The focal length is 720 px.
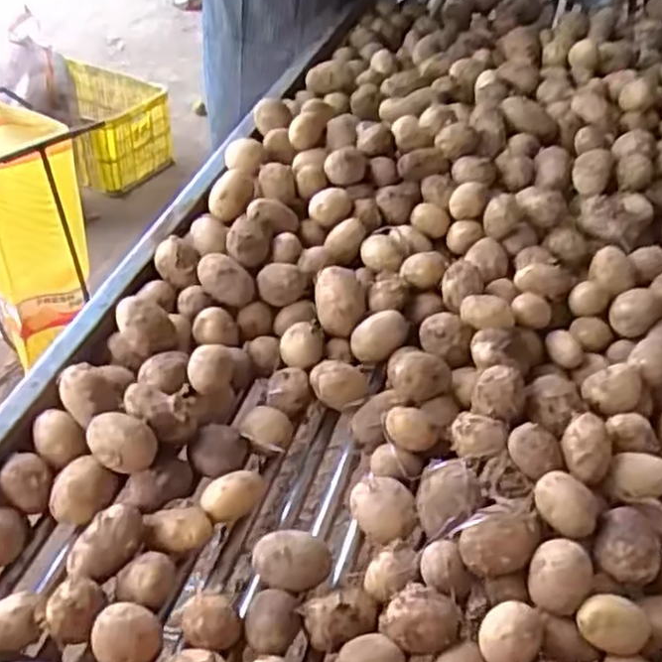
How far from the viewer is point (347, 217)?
0.939 metres

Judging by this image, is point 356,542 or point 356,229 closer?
point 356,542

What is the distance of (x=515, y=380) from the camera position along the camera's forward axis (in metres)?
0.714

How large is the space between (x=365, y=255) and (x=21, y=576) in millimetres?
509

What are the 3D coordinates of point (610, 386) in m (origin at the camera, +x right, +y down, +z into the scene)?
(0.290, 0.057, 0.742)

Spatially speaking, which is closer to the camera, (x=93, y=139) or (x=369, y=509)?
(x=369, y=509)

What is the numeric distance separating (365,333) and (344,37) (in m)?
0.847

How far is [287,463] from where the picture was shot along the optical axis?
0.768 meters

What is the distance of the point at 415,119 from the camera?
107.1 centimetres

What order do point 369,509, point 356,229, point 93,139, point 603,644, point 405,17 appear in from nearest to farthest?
point 603,644, point 369,509, point 356,229, point 405,17, point 93,139

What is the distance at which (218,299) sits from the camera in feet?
2.789

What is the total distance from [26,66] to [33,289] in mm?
1195

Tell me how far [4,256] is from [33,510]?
104.0 centimetres

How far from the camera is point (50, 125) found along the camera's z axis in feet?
4.935

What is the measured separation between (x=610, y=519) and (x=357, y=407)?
27.2 cm

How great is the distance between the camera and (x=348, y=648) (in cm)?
58.8

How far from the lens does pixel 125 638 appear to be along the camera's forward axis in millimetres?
591

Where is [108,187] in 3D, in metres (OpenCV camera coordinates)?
(-0.851, -0.554, 2.772)

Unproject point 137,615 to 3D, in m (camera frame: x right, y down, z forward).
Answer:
(-0.158, 0.233, 0.600)

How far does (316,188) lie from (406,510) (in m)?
0.485

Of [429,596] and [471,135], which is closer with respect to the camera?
[429,596]

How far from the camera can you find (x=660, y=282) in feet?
2.840

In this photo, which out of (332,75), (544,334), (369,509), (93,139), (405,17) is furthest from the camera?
(93,139)
